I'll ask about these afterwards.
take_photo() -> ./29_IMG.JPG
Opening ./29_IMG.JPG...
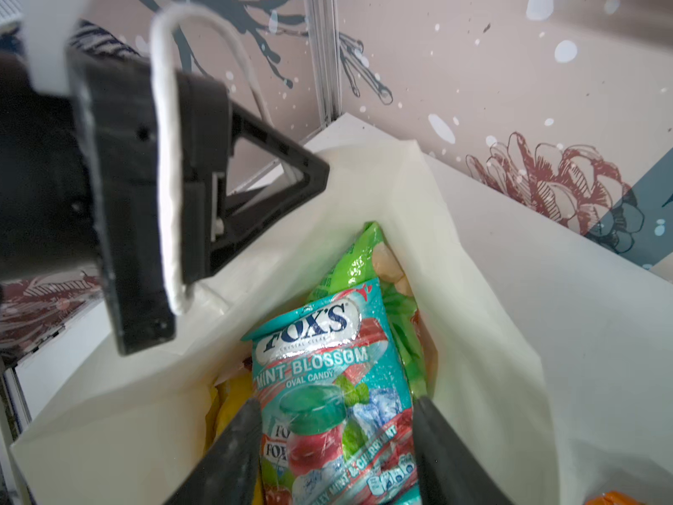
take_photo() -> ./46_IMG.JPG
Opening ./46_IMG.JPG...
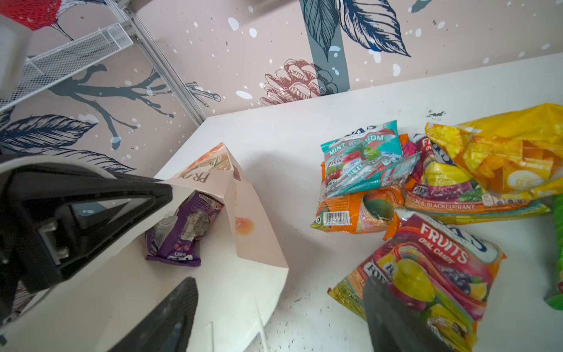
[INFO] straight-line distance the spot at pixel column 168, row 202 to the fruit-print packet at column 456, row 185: 29.6 centimeters
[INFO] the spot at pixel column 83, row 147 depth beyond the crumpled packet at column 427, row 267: 39.0 centimeters
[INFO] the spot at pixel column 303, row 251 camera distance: 29.9 centimeters
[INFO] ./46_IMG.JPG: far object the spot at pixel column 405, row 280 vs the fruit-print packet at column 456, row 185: the fruit-print packet at column 456, row 185
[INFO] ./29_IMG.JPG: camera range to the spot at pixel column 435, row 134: 53.7 centimeters
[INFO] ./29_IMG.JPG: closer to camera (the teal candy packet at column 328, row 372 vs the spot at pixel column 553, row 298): the teal candy packet at column 328, row 372
